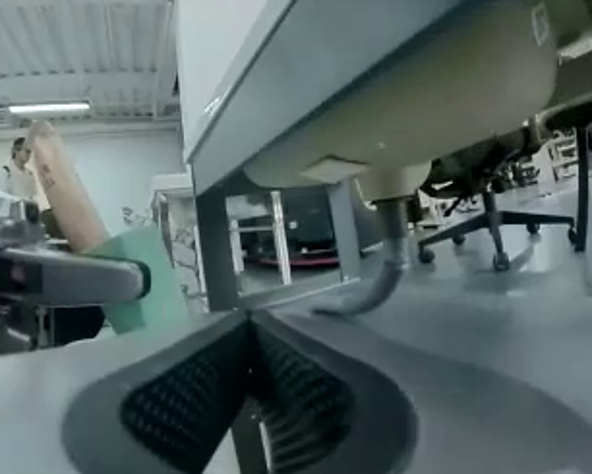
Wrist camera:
Question: What's the camera depth reading for point (523,86)?
Answer: 0.172 metres.

Question: Is point (463,103) in front of point (62,302), as seen from the camera? Return a boolean.
Answer: False

Question: How much is the distance from point (53,88) to point (82,237)?
Answer: 4.670 metres.

